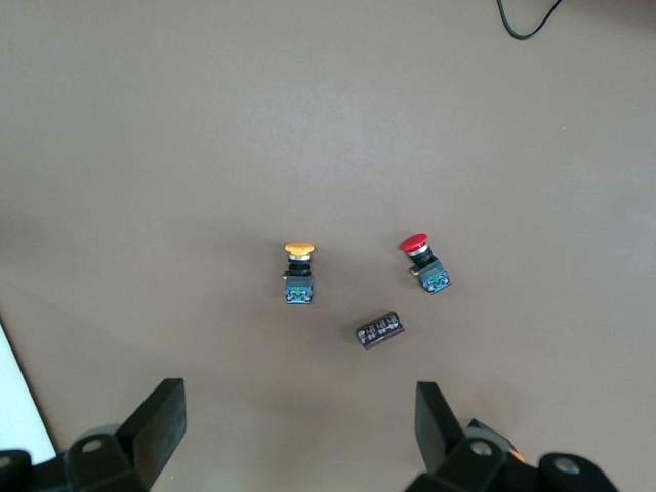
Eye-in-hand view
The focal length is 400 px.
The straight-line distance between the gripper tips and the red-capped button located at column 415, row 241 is 15 inches.
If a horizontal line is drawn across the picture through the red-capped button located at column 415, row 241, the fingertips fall below it.
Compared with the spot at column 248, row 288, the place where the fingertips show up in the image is lower.
